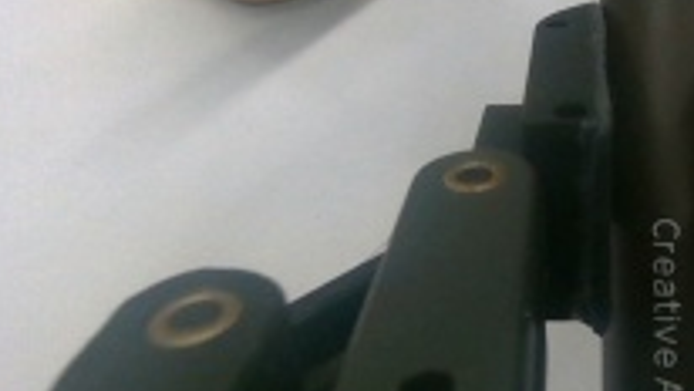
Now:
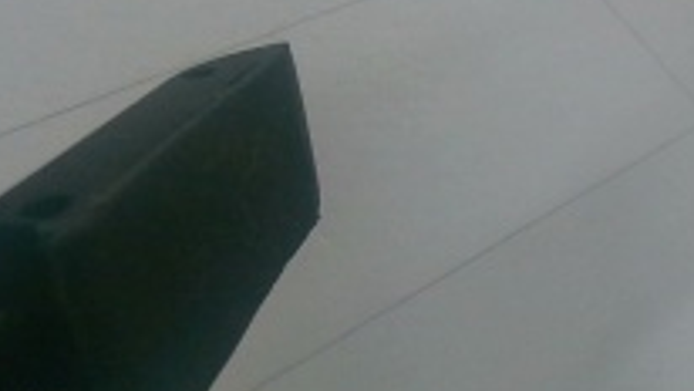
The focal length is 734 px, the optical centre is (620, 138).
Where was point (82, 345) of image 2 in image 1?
on the gripper
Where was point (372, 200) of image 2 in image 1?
out of view
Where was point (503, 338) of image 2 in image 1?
out of view
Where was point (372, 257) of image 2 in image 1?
out of view
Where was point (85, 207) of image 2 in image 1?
on the gripper
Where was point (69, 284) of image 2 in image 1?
on the gripper
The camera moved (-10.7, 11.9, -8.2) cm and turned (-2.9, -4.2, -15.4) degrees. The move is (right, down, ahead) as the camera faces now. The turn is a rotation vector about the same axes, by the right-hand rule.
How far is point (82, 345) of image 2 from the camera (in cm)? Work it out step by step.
Match in image 1: it moves with the camera, so can't triangulate
Estimated depth ≈ 5.6 cm
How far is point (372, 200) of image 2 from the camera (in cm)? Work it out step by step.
Match in image 1: out of view, so can't triangulate
Estimated depth ≈ 19.5 cm
